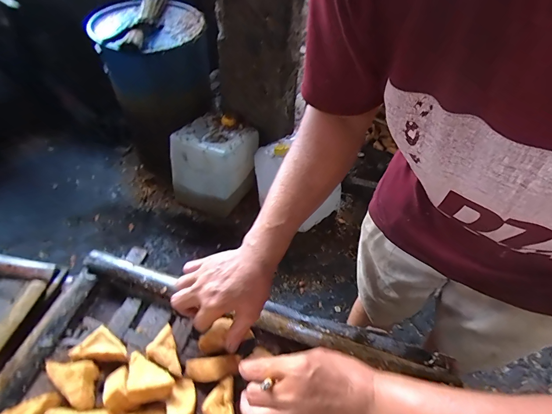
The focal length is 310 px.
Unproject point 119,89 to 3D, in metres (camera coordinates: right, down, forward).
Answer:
(-0.571, -0.429, 1.144)

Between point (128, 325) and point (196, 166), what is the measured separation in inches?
27.32

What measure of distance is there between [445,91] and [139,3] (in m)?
1.291

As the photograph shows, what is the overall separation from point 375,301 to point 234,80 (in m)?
0.885

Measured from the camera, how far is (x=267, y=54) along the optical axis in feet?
3.400

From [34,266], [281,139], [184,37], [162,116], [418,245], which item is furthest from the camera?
[162,116]

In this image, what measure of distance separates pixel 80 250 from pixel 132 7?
0.907m

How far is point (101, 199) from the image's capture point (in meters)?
1.274

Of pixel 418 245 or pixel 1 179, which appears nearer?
pixel 418 245

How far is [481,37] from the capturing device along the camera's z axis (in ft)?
0.601

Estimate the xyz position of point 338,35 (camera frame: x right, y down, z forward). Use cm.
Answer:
(5.7, -15.6, 28.4)

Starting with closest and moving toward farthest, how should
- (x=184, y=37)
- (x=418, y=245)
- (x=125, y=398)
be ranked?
(x=125, y=398), (x=418, y=245), (x=184, y=37)

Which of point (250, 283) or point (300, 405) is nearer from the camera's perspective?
point (300, 405)

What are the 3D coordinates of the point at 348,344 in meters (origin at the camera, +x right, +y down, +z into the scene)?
(0.107, 0.202, 0.458)

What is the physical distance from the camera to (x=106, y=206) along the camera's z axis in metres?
1.256

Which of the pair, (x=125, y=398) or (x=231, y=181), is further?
(x=231, y=181)

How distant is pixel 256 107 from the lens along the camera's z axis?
1.167 metres

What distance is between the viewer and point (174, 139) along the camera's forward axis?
1.069 metres

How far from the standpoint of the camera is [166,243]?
119.0 cm

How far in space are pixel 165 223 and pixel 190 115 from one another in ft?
1.958

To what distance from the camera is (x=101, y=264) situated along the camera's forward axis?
0.494m

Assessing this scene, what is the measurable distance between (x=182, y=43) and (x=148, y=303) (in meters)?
0.873

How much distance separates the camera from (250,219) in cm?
121.3
